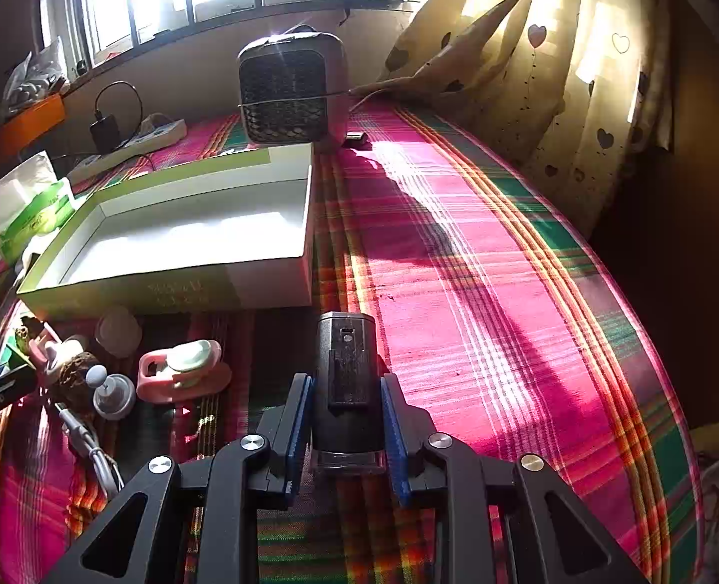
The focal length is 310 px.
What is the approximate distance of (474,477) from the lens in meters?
0.061

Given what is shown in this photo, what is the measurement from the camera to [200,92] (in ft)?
1.511

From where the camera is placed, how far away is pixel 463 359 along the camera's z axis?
0.140 meters

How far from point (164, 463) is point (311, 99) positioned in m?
0.292

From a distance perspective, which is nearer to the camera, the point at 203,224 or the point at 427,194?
the point at 203,224

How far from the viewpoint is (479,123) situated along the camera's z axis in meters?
0.597

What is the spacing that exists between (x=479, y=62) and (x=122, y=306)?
58.7 cm

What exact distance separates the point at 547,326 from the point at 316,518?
152 millimetres

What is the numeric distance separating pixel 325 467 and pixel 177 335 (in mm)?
112

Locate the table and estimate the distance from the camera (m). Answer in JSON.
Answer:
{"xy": [494, 270], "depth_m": 0.181}

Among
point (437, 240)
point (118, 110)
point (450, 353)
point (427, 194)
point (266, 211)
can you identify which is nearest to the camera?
point (450, 353)

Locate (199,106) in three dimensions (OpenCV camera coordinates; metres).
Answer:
(-0.318, -0.385, 0.481)

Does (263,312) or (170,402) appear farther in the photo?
(263,312)

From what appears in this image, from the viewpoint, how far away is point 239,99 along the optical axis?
25.7cm

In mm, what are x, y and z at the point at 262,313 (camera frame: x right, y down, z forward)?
(-52, 11, 158)

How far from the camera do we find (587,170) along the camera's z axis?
564 mm

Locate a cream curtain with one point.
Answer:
[568, 71]

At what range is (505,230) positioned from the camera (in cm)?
20.9

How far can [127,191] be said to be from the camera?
0.743ft
